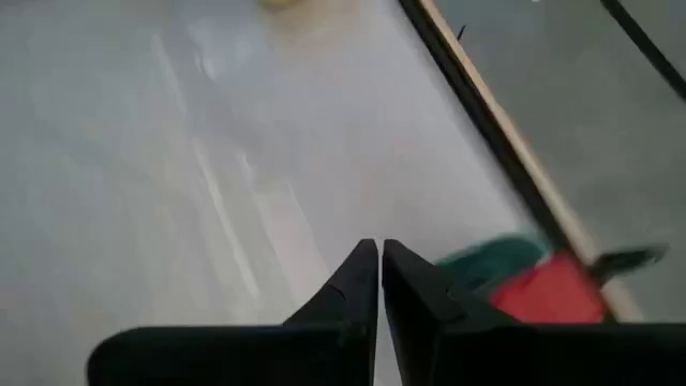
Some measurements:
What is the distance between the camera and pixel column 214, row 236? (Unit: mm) Somewhere near 410 millimetres.
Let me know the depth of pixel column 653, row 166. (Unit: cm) About 133.1 centimetres from the camera.
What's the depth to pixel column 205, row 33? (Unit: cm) About 48.3 centimetres.
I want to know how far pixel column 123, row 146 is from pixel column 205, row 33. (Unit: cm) Straight line: 18.9 centimetres.
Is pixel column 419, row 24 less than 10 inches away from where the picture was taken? nope
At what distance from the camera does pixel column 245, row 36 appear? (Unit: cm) Somewhere near 48.1 centimetres.
